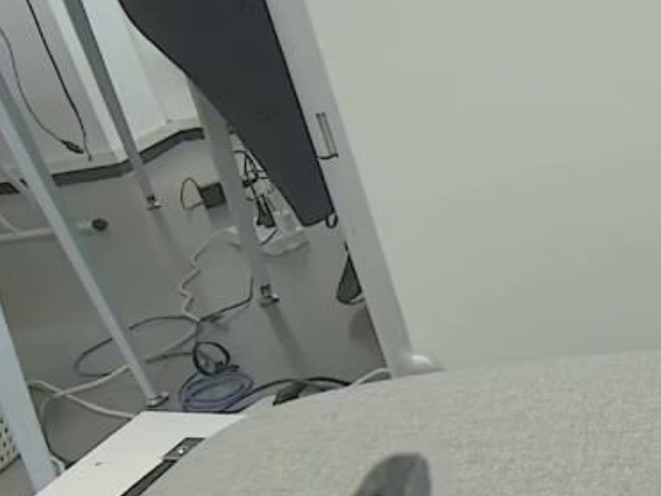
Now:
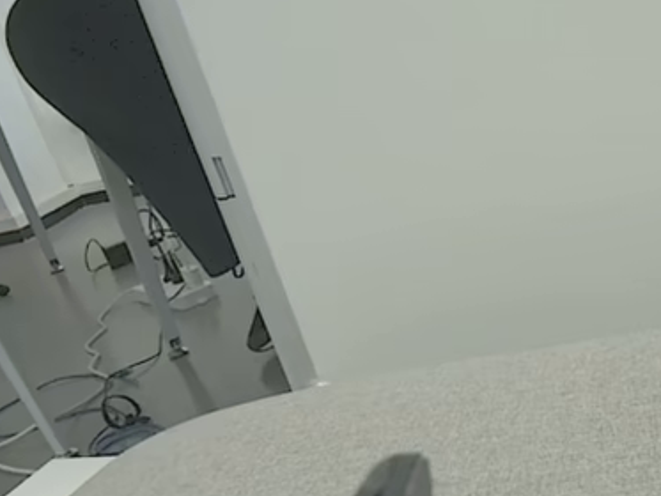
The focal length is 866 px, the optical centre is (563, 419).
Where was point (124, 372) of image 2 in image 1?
[215, 317]
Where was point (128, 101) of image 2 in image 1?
[230, 42]
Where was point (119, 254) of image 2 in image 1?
[214, 193]
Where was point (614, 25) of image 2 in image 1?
out of view
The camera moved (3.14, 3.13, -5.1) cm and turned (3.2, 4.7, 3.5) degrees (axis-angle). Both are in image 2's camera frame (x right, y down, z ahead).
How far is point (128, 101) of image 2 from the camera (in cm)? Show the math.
Match in image 1: (230, 42)
Lens distortion: small
Without the rotation = (230, 42) rotated by (-3.2, -4.7, -3.5) degrees = (133, 109)
Parallax in y = 109 - 101 = 8 px, too small to triangulate
Depth by eye ≈ 120.8 cm
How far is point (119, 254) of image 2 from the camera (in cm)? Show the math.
Match in image 1: (214, 193)
Lens distortion: small
Without the rotation = (214, 193) rotated by (-3.2, -4.7, -3.5) degrees = (121, 261)
Parallax in y = 261 - 254 = 7 px, too small to triangulate
Depth by eye ≈ 242.2 cm
